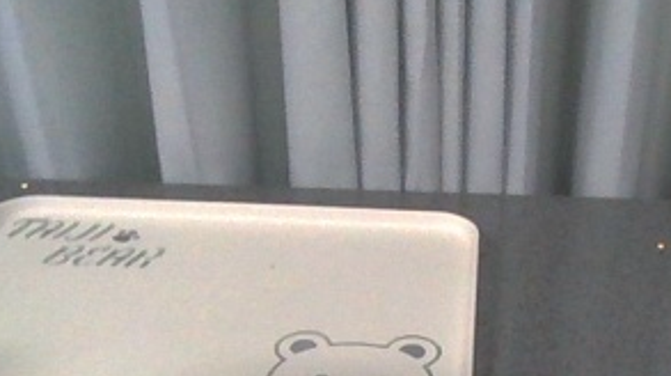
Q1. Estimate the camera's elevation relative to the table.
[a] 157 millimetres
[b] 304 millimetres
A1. b

